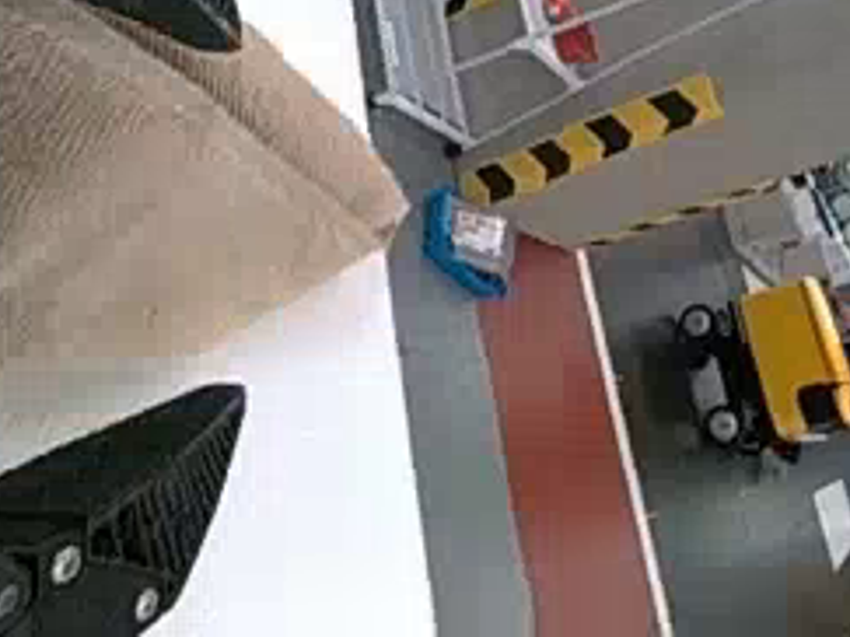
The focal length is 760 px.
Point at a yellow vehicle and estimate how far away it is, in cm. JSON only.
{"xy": [774, 390], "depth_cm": 363.5}
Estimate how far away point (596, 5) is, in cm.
221.3
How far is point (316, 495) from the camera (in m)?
0.308
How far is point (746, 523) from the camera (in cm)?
396.6
